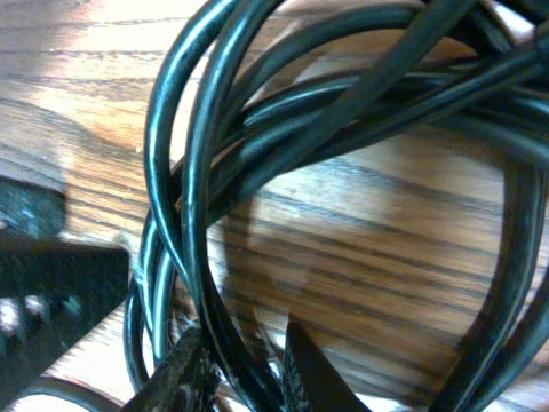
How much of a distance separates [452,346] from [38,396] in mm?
149

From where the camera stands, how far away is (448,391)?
8.4cm

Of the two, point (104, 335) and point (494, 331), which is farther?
point (104, 335)

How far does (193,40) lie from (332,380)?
0.068m

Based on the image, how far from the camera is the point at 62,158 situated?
0.106 metres

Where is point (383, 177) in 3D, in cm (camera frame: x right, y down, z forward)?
(2.3, -0.6, 8.0)

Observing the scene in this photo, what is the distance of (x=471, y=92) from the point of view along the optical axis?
6.3cm

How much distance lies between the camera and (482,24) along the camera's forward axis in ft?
0.209

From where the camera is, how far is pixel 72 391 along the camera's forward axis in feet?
0.434

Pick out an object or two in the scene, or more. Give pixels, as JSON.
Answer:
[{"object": "coiled cables", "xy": [352, 126]}]

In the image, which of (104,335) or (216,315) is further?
(104,335)

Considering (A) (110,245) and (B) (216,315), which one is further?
(A) (110,245)

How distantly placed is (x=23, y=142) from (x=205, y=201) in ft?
0.240

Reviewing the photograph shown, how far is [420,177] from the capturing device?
78mm

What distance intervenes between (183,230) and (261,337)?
0.041m

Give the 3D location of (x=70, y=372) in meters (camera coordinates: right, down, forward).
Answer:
(-0.075, 0.061, 0.131)

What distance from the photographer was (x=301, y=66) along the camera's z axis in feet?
0.259

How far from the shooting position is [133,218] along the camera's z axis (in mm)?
104
